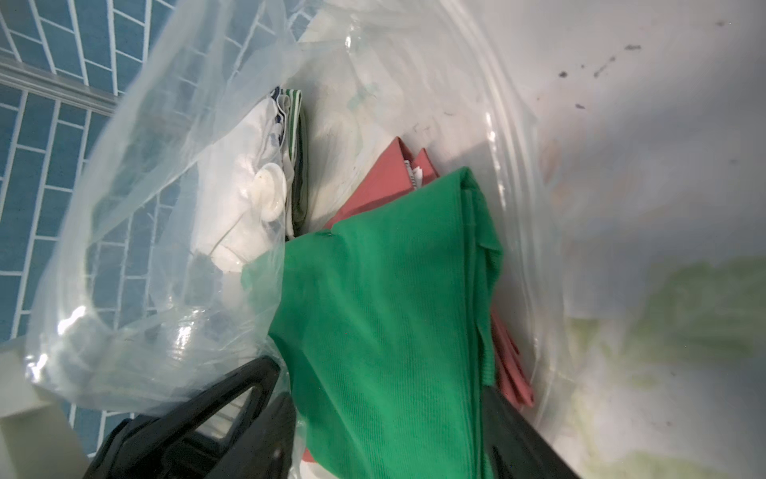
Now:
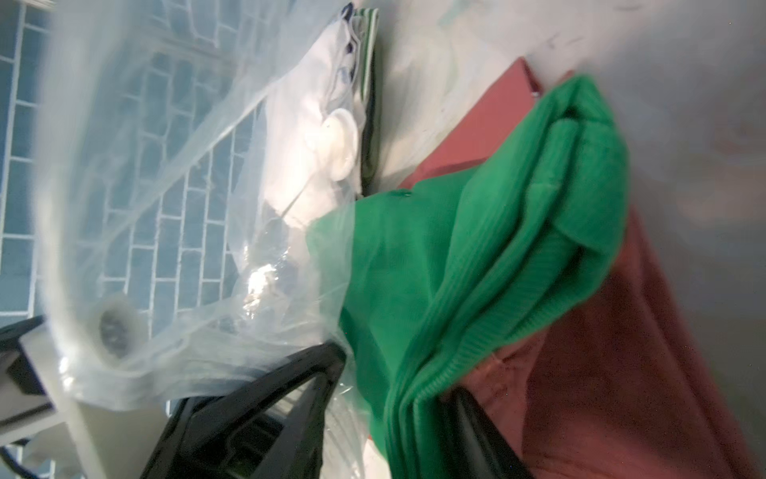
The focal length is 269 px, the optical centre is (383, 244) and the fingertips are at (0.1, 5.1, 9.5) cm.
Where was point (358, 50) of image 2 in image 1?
[285, 121]
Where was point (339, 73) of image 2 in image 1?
[269, 138]
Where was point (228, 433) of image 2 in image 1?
[163, 449]
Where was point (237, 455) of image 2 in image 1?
[172, 471]
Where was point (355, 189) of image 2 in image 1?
[286, 229]
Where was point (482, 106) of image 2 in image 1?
[377, 167]
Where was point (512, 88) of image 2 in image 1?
[394, 156]
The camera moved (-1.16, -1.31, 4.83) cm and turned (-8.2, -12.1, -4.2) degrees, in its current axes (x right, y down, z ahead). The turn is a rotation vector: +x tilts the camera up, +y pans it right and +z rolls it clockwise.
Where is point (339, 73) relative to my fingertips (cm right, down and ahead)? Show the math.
Same point in image 1: (269, 138)
Lens distortion: small, but non-square pixels can throw off triangulation
Depth by eye ≈ 22.1 cm
Right of the camera ≈ -3.6 cm
Down from the camera ≈ -13.1 cm
From the fingertips = (right, down, depth) - fingertips = (-3.6, -13.1, 22.1) - (0.1, 5.1, 9.5) = (-3.7, -18.2, 12.6) cm
Between the fingers? no
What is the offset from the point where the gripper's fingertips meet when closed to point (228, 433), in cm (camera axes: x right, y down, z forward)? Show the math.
Same point in image 1: (163, 449)
Lens distortion: small
Corrected for the turn = (163, 449) rotated by (8.2, 12.1, 4.2) degrees = (248, 362)
Shift in y = 362 - 433 = -71 px
Pixels from centre = 362 - 244 = 118 px
Depth = (focal length × move down - pixels from centre × move ahead) / shift = (269 × (-1.31) - 118 × 4.83) / (-71) = (-352.39 - 569.94) / (-71) = -922.33 / (-71) = 13.0 cm
Right of the camera ≈ -7.5 cm
Down from the camera ≈ 8.5 cm
From the fingertips = (right, down, depth) - fingertips = (-7.5, 8.5, 13.0) - (0.1, 5.1, 9.5) = (-7.6, 3.4, 3.5) cm
Between the fingers? no
